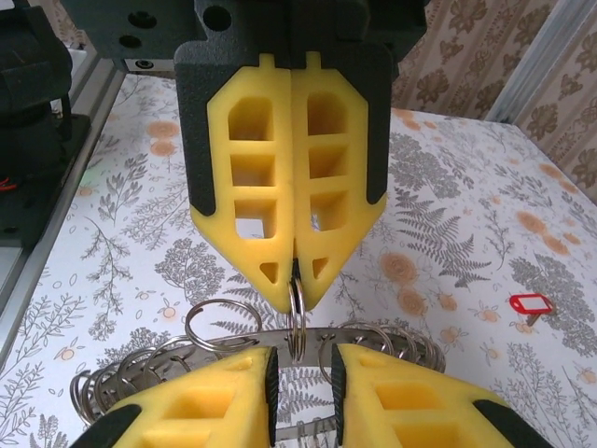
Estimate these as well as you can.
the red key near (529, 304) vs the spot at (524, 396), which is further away the red key near (529, 304)
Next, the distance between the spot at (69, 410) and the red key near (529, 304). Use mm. 412 mm
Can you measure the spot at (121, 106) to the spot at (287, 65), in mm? 470 mm
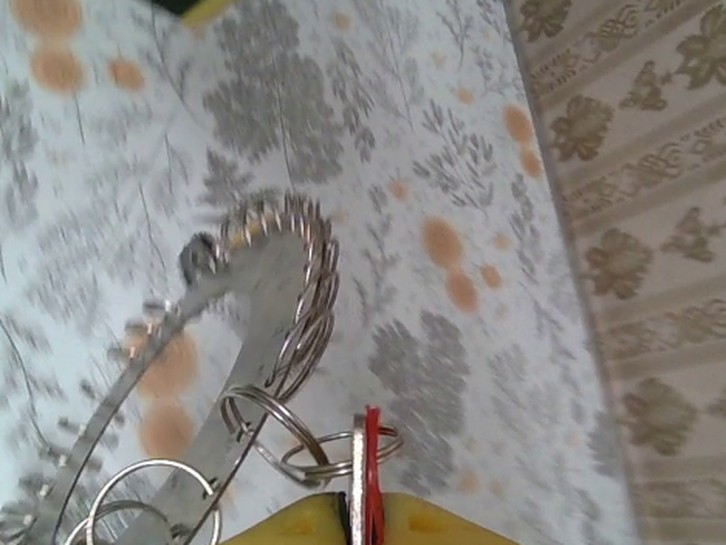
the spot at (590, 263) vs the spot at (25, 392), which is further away the spot at (590, 263)
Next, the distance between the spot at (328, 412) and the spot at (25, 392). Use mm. 170 mm
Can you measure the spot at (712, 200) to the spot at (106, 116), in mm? 465 mm
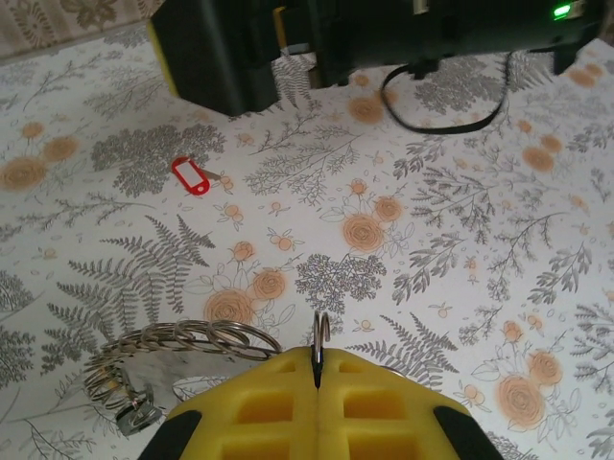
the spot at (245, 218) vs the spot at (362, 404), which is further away the spot at (245, 218)
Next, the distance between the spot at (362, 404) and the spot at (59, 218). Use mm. 351 mm
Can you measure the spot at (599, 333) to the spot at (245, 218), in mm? 351 mm
